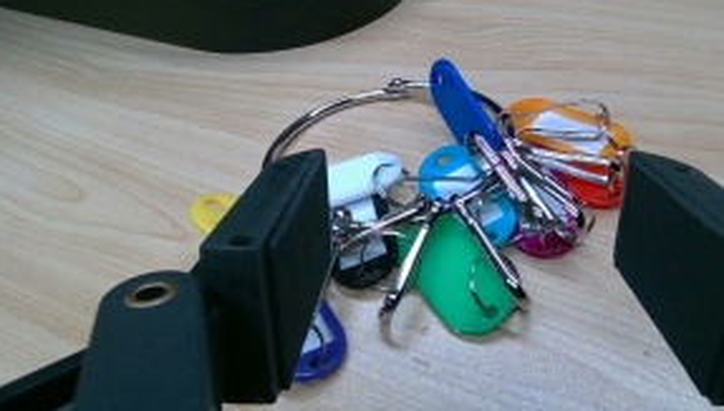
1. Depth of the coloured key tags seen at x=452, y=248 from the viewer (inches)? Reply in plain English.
Somewhere near 6.1in.
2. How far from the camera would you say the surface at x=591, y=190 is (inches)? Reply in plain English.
That's 6.6in.
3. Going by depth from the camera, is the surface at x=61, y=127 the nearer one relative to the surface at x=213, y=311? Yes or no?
No.
